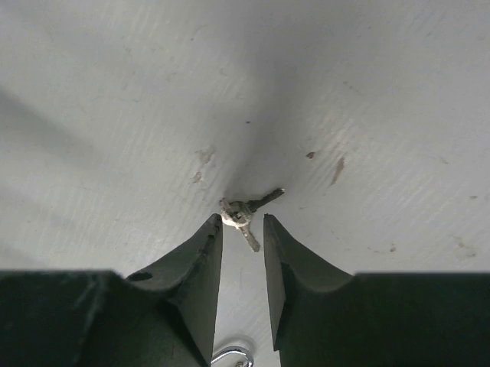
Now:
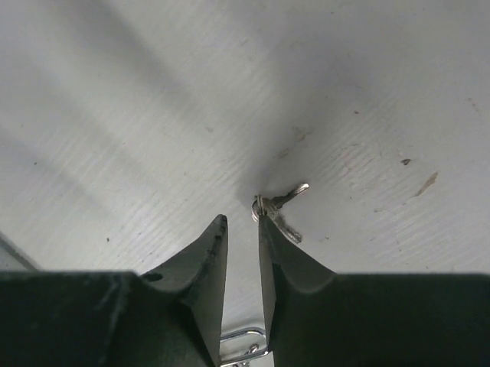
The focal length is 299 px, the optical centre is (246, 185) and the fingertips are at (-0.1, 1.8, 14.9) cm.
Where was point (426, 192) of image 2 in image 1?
[339, 178]
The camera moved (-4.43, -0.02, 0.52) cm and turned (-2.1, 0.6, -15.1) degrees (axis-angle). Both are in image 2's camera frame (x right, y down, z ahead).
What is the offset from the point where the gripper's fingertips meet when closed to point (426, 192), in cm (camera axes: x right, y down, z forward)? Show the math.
Same point in image 1: (339, 178)
Lens distortion: small
With the camera's turn undone = (339, 178) rotated by (2.1, -0.6, 15.1) degrees = (336, 191)
Shift in x = 336 − 426 = -90 px
Pixels from centre = 336 − 246 = 90 px
Depth = (focal length × move right − pixels from centre × move ahead) ÷ shift = (299 × (-4.43) − 90 × 0.52) ÷ (-90) = (-1324.57 − 46.8) ÷ (-90) = -1371.37 ÷ (-90) = 15.2 cm
Right of the camera ≈ 9.3 cm
Down from the camera ≈ 0.3 cm
Offset = (right, down, depth) − fingertips = (9.3, 0.3, 15.2) − (-0.1, 1.8, 14.9) = (9.4, -1.5, 0.3) cm
Between the fingers? no
